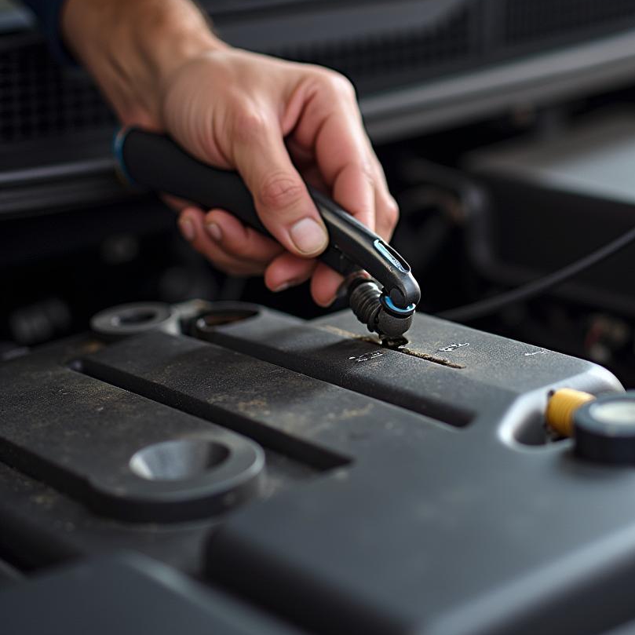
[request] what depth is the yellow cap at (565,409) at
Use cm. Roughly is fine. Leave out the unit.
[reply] 92
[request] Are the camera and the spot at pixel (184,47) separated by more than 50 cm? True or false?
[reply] True
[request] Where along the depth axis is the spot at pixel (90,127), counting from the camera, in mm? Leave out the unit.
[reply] 1303
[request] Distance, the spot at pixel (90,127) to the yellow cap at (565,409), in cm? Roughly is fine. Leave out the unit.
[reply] 54
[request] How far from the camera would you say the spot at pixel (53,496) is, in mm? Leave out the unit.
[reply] 905
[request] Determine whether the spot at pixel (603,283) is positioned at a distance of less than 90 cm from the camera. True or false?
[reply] False
